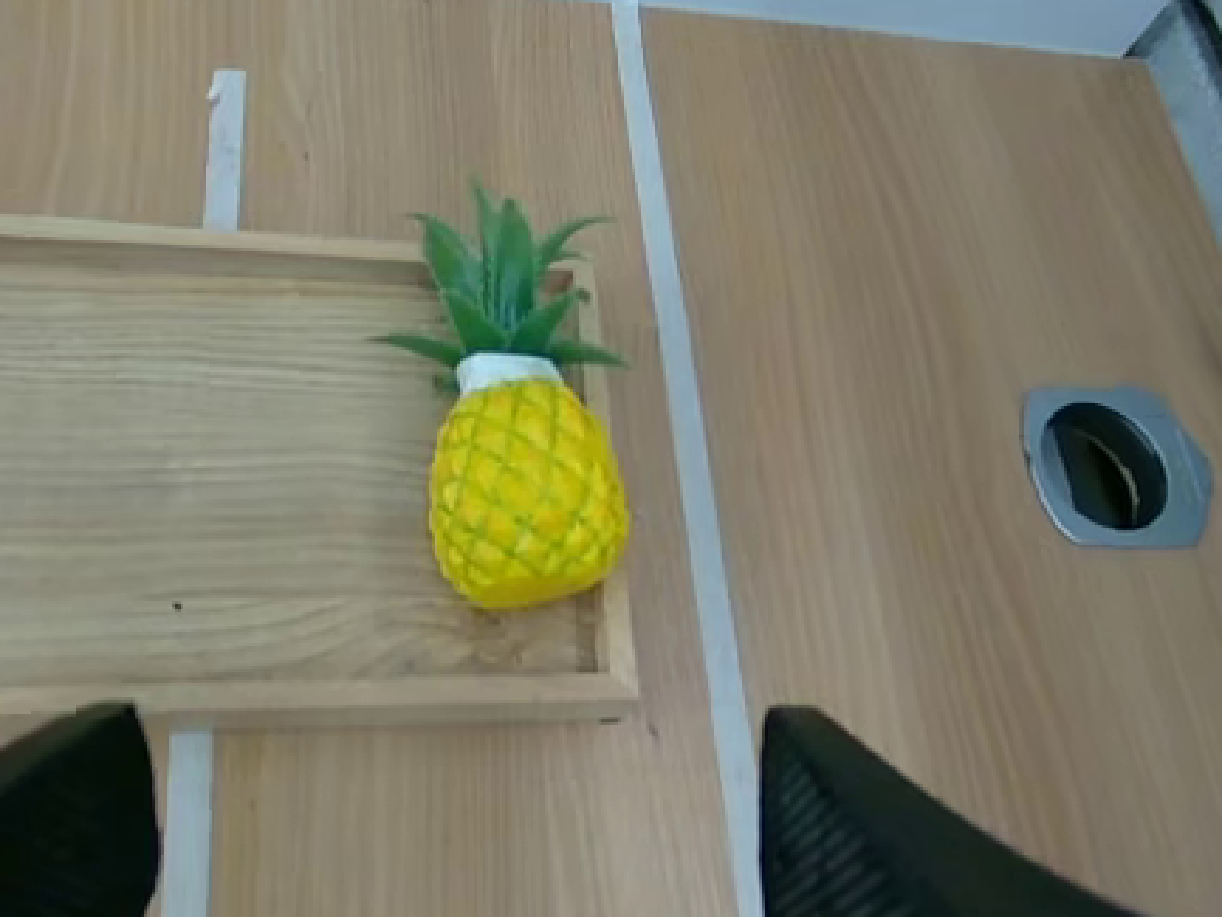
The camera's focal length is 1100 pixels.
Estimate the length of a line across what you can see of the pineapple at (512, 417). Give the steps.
Actual size: about 12.9 cm
Opposite edges: (476, 187), (542, 602)
Apparent size = sqrt((542 - 476)^2 + (602 - 187)^2) = 420 px
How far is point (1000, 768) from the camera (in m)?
0.366
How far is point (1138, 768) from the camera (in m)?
0.377
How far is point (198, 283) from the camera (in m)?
0.368
